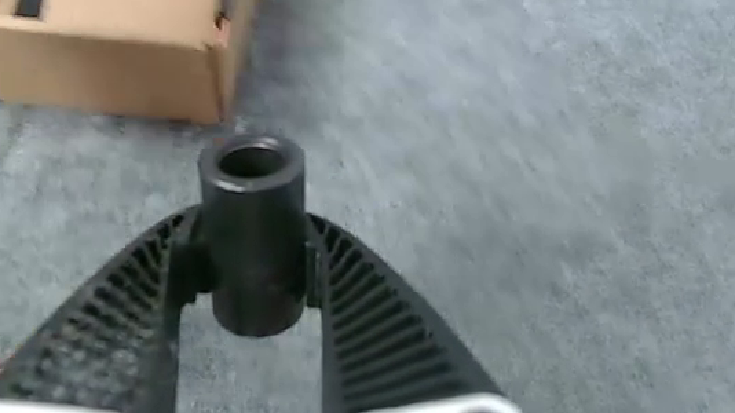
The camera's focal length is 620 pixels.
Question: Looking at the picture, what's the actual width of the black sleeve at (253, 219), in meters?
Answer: 0.021 meters

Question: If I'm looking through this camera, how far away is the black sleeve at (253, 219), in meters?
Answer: 0.115 meters

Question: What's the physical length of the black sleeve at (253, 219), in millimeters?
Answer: 42 millimeters

